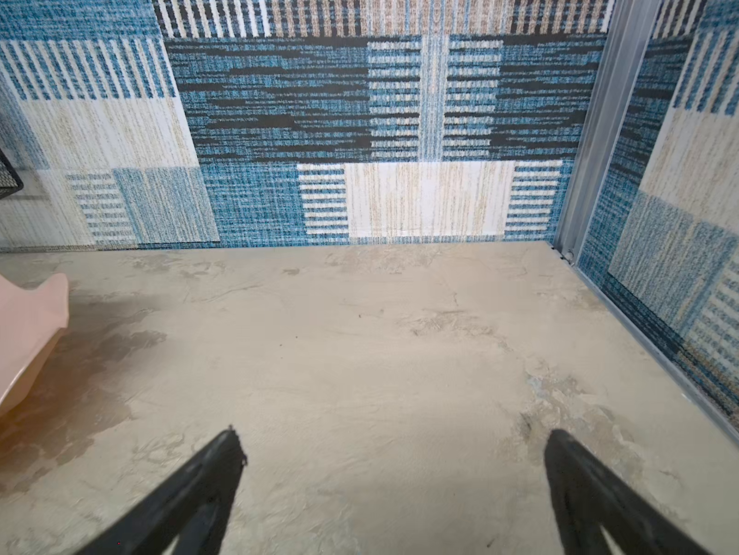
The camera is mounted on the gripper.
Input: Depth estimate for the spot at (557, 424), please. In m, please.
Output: 0.225
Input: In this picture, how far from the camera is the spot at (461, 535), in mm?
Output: 177
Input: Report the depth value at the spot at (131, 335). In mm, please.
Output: 335
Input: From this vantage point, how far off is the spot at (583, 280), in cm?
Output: 37.4
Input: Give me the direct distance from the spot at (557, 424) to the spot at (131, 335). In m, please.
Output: 0.398
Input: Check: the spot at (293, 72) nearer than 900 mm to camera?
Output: Yes.
